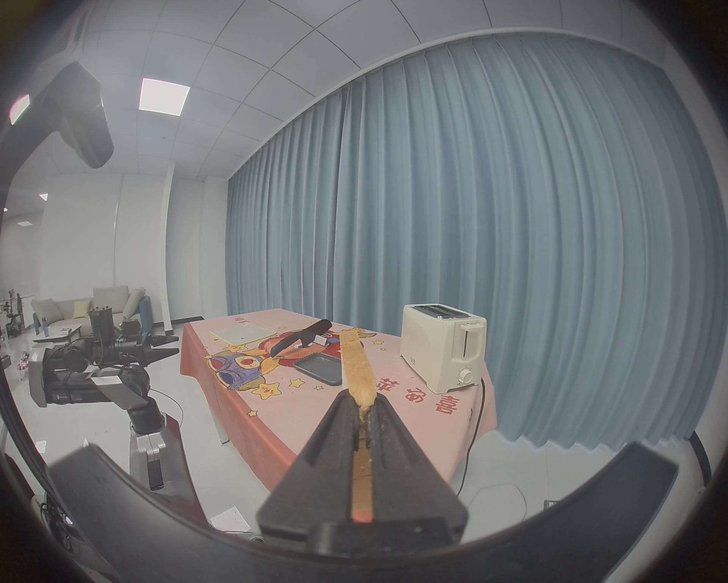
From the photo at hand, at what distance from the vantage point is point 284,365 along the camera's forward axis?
50.1 centimetres

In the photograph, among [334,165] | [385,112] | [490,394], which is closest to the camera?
[490,394]

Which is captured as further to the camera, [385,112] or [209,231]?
[209,231]

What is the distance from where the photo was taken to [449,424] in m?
0.285

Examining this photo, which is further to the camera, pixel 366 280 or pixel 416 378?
pixel 366 280

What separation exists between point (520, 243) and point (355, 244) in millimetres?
1063

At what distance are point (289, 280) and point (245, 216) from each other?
5.340ft

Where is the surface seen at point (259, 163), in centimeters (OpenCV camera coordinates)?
(-153.3, -189.7, 239.5)

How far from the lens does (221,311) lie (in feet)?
10.993

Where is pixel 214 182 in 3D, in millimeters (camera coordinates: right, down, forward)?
(-2973, -2173, 3043)

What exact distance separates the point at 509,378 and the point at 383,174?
1.544 meters

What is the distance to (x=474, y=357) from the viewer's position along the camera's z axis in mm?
382

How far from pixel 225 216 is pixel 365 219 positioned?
3.465 metres

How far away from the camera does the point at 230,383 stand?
0.384 m

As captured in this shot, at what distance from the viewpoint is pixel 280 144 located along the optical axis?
2064mm

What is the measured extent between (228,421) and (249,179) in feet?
11.185

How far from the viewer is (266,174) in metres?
2.268

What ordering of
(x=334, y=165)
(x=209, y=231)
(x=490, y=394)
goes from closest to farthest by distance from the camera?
(x=490, y=394)
(x=334, y=165)
(x=209, y=231)

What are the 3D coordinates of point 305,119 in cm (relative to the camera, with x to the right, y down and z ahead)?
(-66.1, -196.4, 175.1)

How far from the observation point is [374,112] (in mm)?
1275

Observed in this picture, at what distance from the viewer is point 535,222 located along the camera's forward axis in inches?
30.99

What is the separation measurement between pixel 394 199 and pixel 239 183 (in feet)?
10.381

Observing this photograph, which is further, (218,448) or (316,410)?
(218,448)
